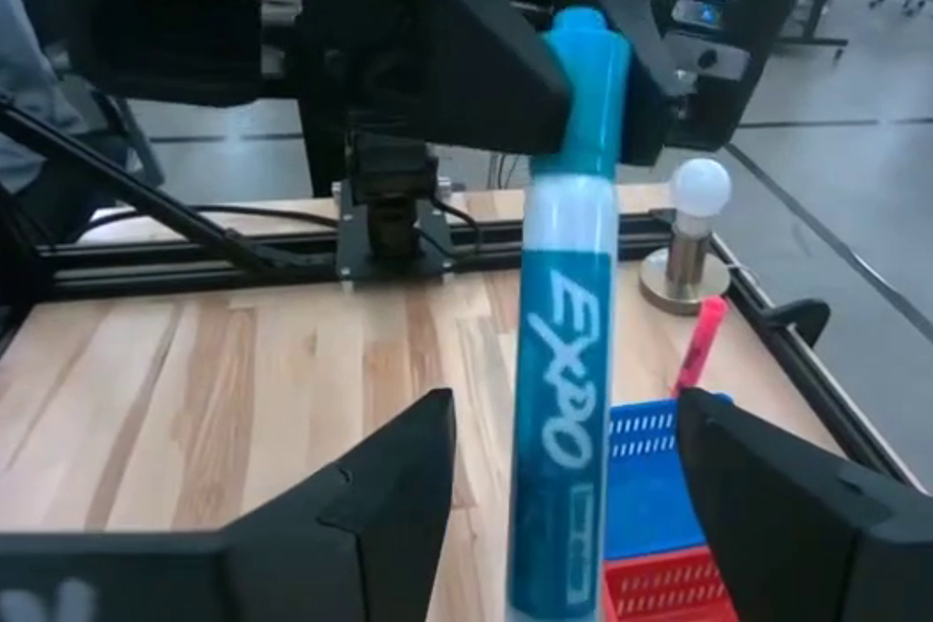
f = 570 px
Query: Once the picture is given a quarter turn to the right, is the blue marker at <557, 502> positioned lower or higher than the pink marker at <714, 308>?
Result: Higher.
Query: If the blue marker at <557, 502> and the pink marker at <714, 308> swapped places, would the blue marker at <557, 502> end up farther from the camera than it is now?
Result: Yes.
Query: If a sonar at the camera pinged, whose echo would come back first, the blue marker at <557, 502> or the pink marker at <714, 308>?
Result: The blue marker.
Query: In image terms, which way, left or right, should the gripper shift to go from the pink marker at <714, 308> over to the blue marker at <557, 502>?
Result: Left.
